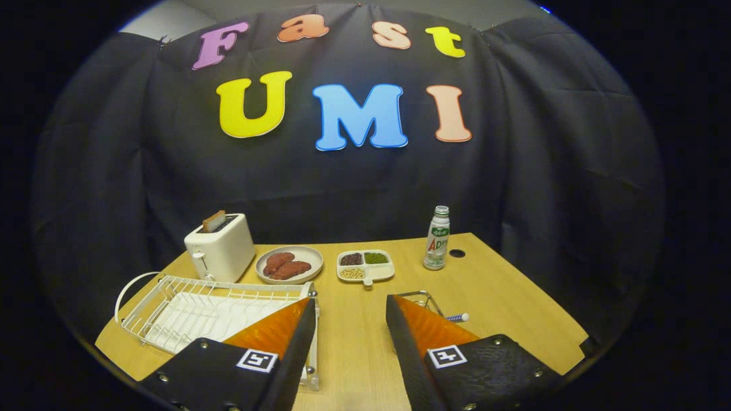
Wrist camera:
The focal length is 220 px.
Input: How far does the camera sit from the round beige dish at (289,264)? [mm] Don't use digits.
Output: Five hundred seventy-six millimetres
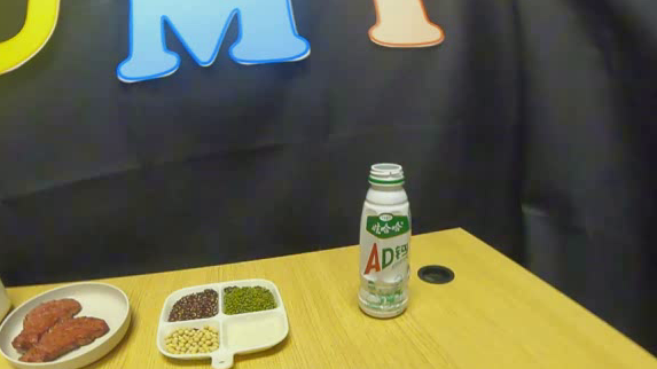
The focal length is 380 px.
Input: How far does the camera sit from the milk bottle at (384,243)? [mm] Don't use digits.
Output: Three hundred eighty-seven millimetres
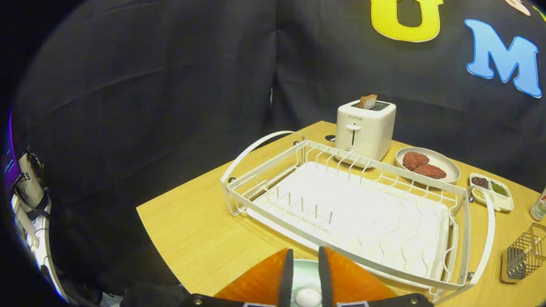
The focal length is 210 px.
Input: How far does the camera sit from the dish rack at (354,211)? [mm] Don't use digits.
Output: Three hundred forty-one millimetres
